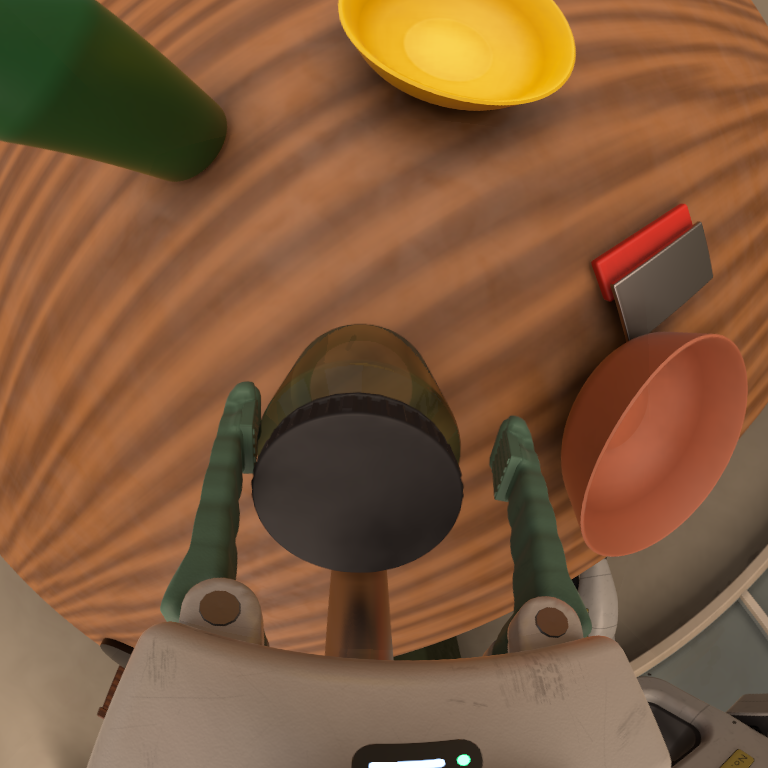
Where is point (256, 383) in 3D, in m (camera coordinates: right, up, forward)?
(-0.090, 0.000, 0.227)

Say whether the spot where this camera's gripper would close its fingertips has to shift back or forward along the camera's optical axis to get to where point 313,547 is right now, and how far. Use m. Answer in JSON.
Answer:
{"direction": "back", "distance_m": 0.047}

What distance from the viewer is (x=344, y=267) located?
0.203m

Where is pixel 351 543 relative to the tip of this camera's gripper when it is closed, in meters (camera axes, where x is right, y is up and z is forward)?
(-0.012, -0.043, -0.048)

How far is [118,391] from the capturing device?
0.223 metres

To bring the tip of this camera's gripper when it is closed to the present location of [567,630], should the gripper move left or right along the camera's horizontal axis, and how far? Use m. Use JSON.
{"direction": "right", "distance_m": 0.046}

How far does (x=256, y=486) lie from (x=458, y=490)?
0.247ft

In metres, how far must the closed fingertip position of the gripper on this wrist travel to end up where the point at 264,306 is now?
0.111

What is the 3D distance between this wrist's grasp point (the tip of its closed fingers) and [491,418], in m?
0.109

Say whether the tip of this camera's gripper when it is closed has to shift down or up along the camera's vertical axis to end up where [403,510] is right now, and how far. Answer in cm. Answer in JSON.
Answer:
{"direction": "down", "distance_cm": 2.6}

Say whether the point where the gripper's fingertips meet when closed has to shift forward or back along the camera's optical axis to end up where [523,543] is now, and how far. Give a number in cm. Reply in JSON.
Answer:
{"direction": "back", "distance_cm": 7.3}

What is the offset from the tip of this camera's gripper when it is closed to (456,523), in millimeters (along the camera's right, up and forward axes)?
(67, -104, 108)

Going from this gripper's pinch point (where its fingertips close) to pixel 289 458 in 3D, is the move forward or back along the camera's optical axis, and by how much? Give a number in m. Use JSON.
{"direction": "back", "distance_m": 0.064}

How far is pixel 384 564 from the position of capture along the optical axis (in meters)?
0.133

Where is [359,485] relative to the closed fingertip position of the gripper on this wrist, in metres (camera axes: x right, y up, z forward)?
(-0.007, -0.014, -0.059)

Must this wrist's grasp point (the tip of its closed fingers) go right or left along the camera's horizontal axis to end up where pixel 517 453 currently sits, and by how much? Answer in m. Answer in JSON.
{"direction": "right", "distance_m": 0.062}

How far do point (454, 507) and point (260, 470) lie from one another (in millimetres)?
74

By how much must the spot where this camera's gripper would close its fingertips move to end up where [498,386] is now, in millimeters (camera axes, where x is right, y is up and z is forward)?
(85, 21, 62)

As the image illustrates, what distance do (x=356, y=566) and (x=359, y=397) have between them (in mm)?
77

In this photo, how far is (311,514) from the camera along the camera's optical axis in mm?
121
